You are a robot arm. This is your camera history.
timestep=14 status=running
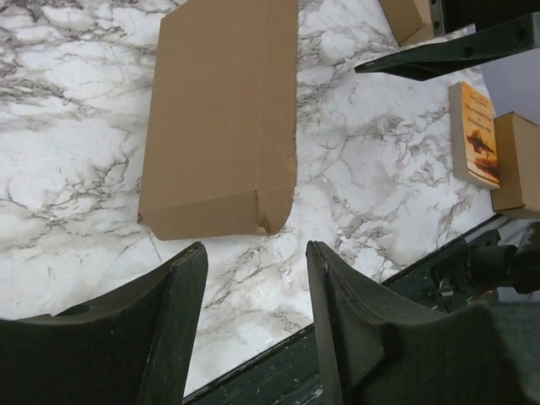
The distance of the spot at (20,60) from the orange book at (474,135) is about 25.4 inches.
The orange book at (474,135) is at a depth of 22.7 inches.
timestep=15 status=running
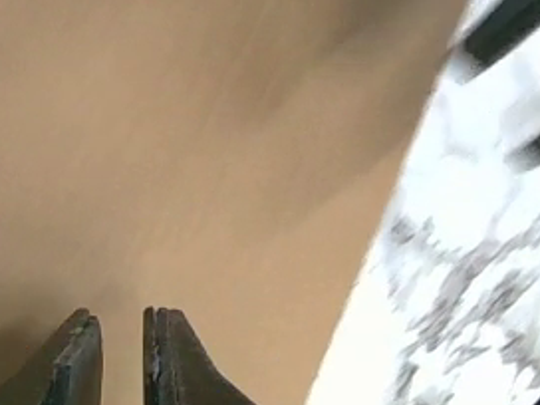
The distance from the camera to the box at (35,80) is 6.0 inches.
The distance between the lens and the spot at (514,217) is 13.5 inches.
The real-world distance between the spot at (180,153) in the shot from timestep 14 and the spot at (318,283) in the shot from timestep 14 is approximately 6.9 inches.
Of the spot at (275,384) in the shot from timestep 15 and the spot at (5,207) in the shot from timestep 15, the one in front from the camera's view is the spot at (5,207) in the shot from timestep 15.
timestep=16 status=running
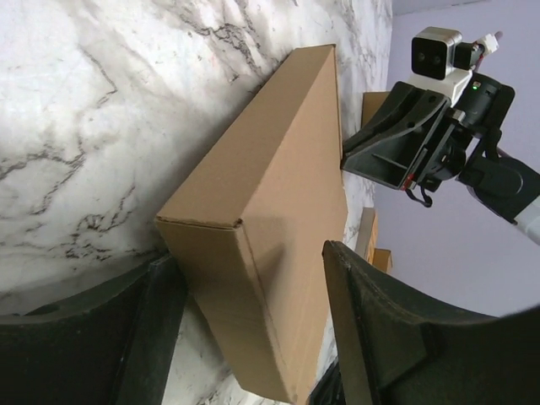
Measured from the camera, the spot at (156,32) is 5.2 inches away.
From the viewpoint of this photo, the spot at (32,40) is 3.6 inches away.
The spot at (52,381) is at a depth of 2.3 inches.
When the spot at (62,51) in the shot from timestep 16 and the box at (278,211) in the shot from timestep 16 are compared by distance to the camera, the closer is the spot at (62,51) in the shot from timestep 16.
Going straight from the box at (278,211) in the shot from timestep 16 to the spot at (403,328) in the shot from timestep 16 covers 3.2 inches.
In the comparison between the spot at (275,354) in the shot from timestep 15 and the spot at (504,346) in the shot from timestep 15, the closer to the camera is the spot at (275,354) in the shot from timestep 15.
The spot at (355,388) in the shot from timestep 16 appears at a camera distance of 3.9 inches.
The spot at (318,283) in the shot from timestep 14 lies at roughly 4.4 inches from the camera.
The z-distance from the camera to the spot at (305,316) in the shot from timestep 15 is 8.1 inches.
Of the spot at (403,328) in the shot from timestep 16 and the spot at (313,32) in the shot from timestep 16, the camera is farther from the spot at (313,32) in the shot from timestep 16.
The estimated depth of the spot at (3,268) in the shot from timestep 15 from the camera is 5.9 inches.
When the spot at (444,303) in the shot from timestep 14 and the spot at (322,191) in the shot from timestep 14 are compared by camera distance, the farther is the spot at (444,303) in the shot from timestep 14.
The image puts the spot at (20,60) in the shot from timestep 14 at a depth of 11.1 inches.
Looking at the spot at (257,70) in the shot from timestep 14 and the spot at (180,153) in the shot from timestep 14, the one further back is the spot at (180,153) in the shot from timestep 14.
